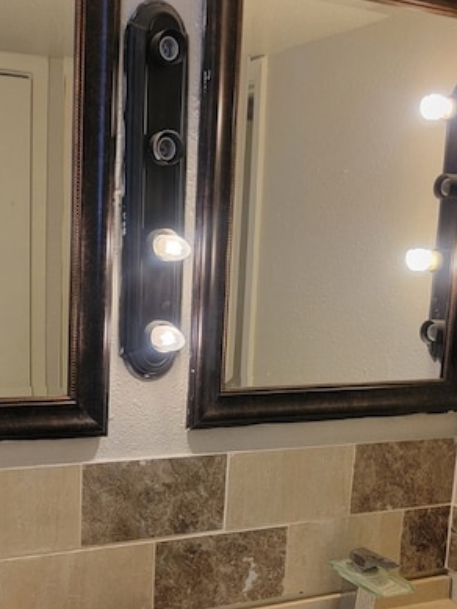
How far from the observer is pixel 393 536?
194cm

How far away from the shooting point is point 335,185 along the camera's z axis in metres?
1.87

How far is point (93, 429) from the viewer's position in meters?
1.57

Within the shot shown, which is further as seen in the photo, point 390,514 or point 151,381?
point 390,514

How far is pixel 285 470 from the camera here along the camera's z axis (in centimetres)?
179

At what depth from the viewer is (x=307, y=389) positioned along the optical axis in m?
1.81

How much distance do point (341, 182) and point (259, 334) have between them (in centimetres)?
36

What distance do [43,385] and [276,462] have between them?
20.1 inches

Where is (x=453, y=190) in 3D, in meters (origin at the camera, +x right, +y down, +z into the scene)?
(0.46, -0.23, 1.99)

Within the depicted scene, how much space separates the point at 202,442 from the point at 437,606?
2.29ft

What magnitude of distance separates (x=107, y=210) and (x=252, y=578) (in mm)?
760

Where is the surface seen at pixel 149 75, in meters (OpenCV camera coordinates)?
(-0.13, -0.37, 1.60)

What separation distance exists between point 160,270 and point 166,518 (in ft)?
1.49

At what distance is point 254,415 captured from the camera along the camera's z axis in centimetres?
174

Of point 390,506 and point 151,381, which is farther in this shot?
point 390,506

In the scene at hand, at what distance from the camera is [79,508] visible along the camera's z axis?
1567 mm

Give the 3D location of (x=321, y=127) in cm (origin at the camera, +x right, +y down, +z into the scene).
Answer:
(17, -33, 184)

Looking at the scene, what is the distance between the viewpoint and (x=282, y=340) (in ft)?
5.88

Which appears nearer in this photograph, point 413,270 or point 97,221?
point 97,221

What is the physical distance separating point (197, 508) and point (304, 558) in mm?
282

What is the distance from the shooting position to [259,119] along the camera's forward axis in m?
1.74
